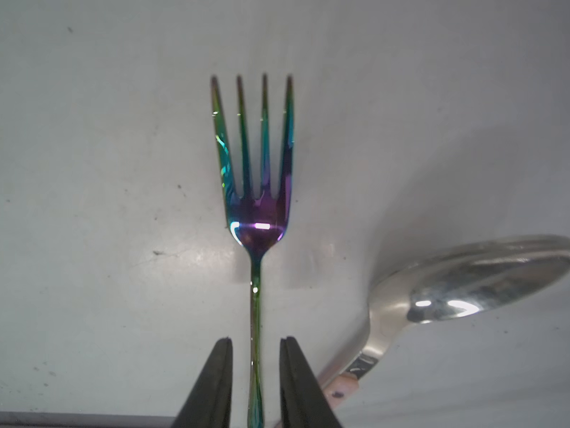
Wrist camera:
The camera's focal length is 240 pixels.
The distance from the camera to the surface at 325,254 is 101 mm.
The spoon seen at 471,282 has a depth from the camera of 98 mm.
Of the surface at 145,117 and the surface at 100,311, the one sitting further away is the surface at 100,311.
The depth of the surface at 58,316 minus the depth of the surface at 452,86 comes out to 42 mm.
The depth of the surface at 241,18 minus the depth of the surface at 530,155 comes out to -20 mm.
